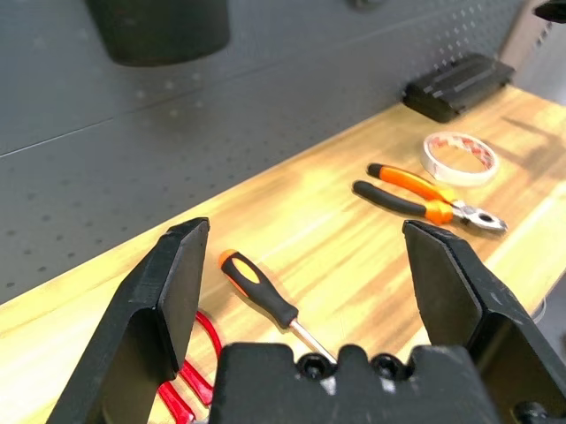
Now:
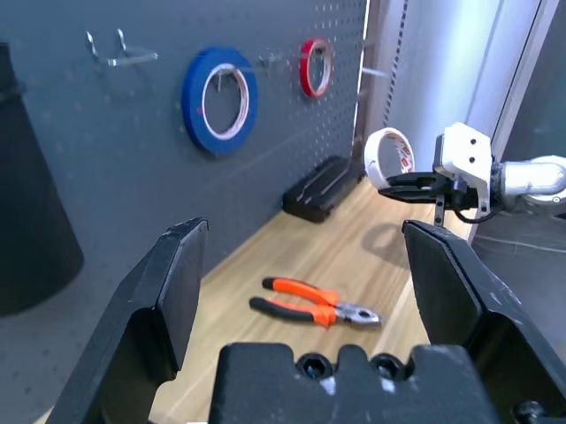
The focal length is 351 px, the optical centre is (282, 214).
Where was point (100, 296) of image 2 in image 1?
[211, 129]
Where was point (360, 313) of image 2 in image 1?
[481, 216]
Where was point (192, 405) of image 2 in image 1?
[283, 259]
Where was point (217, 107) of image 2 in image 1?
out of view
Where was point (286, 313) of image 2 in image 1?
[393, 201]
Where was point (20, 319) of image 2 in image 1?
[140, 124]
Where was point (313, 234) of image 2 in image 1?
[434, 133]
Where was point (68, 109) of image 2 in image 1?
out of view
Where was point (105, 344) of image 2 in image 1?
on the gripper
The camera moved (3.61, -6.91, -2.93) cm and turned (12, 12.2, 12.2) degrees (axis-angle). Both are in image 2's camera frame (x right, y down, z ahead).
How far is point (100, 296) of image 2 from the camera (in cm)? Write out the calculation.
Match in image 1: (211, 129)
Lens distortion: small
With the camera's turn undone = (211, 129) rotated by (-12, -12.2, -12.2) degrees = (122, 226)
Disparity in y = 226 - 296 = -70 px
Pixels from centre = 226 - 214 = 12 px
Depth = (focal length · move down - pixels from centre · move ahead) / disparity = (351 · (-6.91) - 12 · (-2.93)) / (-70) = (-2425.41 - (-35.16)) / (-70) = -2390.25 / (-70) = 34.1 cm
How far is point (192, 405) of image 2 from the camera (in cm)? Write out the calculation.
Match in image 1: (283, 259)
Lens distortion: small
With the camera's turn undone = (283, 259) rotated by (-12, -12.2, -12.2) degrees = (224, 345)
Disparity in y = 345 - 405 = -60 px
Pixels from centre = 345 - 214 = 131 px
Depth = (focal length · move down - pixels from centre · move ahead) / disparity = (351 · (-6.91) - 131 · (-2.93)) / (-60) = (-2425.41 - (-383.83)) / (-60) = -2041.58 / (-60) = 34.0 cm
